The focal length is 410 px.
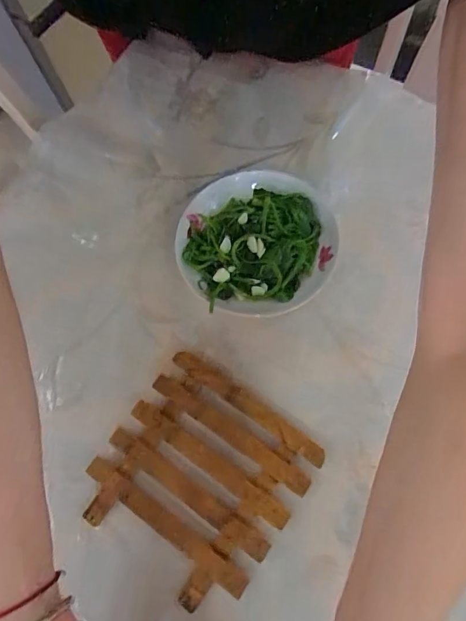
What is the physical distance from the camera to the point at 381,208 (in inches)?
18.86

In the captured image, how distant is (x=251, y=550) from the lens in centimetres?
35.2

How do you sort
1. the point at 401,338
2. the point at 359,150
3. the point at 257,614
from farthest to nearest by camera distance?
the point at 359,150, the point at 401,338, the point at 257,614

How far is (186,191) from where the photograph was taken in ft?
1.630

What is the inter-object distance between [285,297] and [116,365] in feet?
0.626

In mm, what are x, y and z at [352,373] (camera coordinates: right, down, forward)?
(123, 64, 414)

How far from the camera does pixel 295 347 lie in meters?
0.425

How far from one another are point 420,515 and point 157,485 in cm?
23.7

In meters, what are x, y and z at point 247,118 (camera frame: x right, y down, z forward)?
(0.019, -0.244, 0.533)

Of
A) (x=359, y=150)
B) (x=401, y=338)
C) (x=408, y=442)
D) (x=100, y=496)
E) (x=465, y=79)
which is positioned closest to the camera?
(x=465, y=79)

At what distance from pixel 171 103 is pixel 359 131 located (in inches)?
9.64

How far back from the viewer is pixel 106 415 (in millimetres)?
409

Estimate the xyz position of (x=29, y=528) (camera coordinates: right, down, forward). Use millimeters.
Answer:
(-141, 151, 283)

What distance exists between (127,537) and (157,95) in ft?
1.709

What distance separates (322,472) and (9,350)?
28.4 cm

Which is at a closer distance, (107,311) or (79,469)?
(79,469)

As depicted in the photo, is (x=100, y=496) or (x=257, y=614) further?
(x=100, y=496)

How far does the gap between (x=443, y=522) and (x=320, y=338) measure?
231mm

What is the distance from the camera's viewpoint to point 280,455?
1.243ft

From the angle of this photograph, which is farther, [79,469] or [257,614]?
[79,469]

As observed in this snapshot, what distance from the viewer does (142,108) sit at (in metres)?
0.541

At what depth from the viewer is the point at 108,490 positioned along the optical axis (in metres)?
0.381

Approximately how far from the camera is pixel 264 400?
1.315 ft
